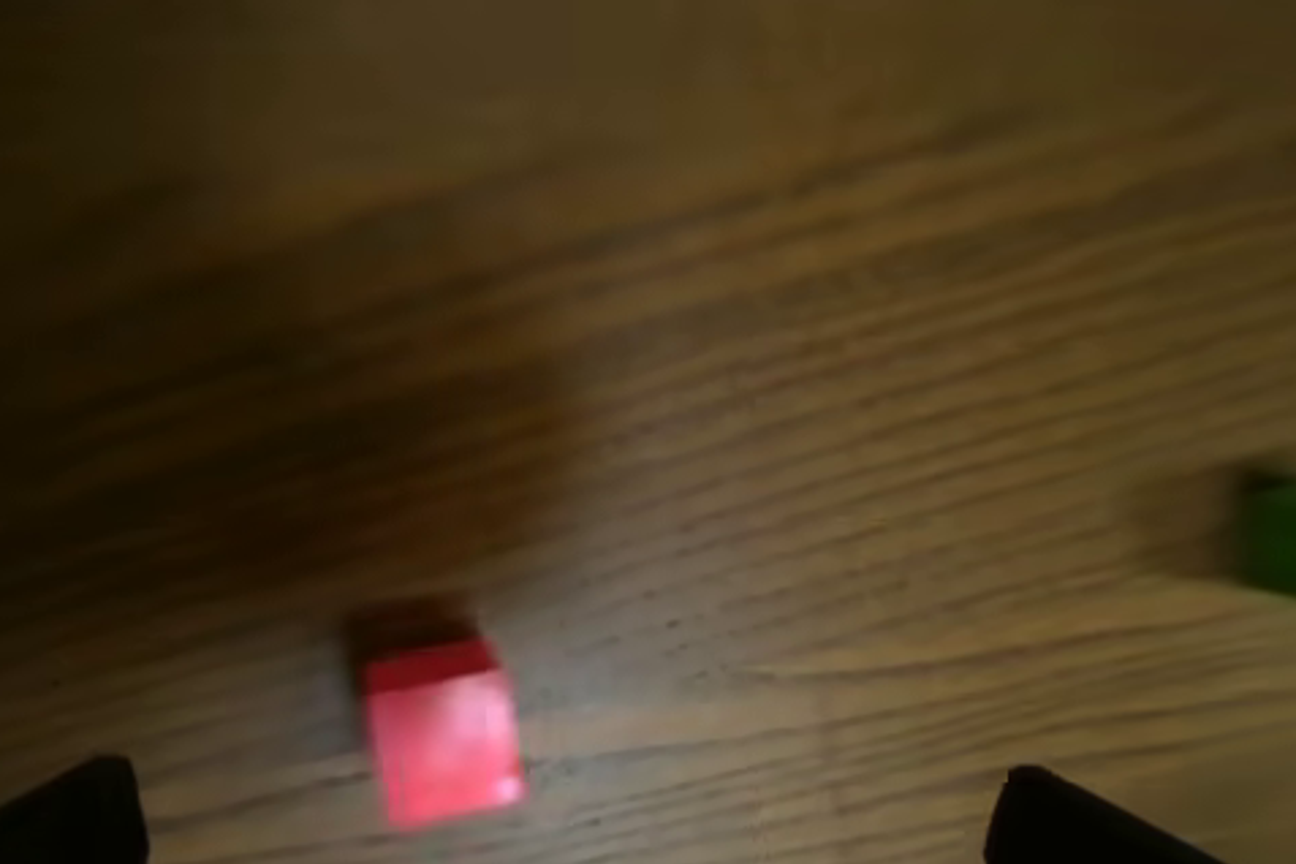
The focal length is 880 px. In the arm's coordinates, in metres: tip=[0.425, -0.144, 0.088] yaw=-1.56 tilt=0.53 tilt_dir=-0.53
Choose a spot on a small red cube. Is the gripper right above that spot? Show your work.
Small red cube: at (444, 724)
Spot straight below the gripper: (470, 670)
Error right in the image ≈ -0.005 m
Error up in the image ≈ -0.010 m
Image right, in the arm's axes = (cos(yaw), sin(yaw)) = (cos(-1.56), sin(-1.56)) = (0.011, -1.000)
Image up, in the arm's axes = (-sin(yaw), cos(yaw)) = (1.000, 0.011)
Move = error right × image right + error up × image up = -0.005 × (0.011, -1.000) + (-0.010) × (1.000, 0.011) = (-0.010, 0.005) m
Target = tip + move = (0.425, -0.144) + (-0.010, 0.005) = (0.415, -0.139) m
Length of the move = √((-0.010)² + 0.005²) = 0.011 m
Lined up (within 0.02 m)? 0.011 < 0.02, so yes
